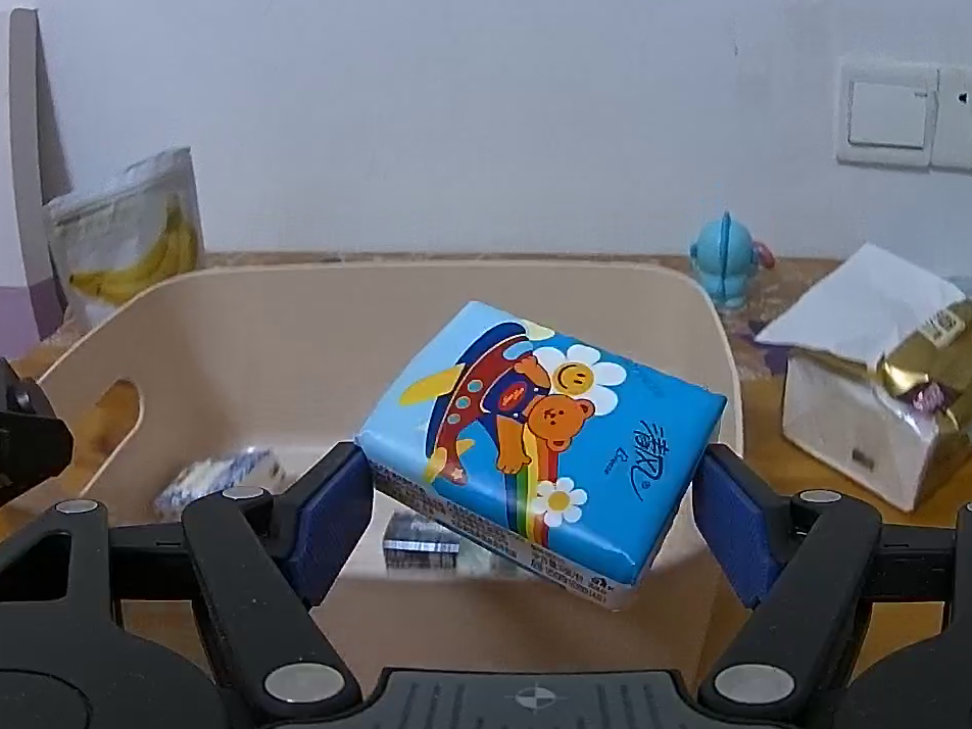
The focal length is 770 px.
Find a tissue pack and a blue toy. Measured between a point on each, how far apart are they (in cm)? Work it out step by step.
Tissue pack: at (561, 453), depth ≈ 12.8 cm
Blue toy: at (725, 255), depth ≈ 54.4 cm
Difference in the image plane ≈ 14.1 cm
Depth difference = 54.4 − 12.8 = 41.6 cm
Distance = √(difference in the image plane² + depth difference²) = √(14.1² + 41.6²) = 43.9 cm
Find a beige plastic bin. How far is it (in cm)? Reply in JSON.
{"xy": [232, 357], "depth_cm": 40.9}
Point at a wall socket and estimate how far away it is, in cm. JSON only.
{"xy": [969, 94], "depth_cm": 55.4}
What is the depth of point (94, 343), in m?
0.33
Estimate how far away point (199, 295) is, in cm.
39.1
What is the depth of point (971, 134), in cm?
56.7
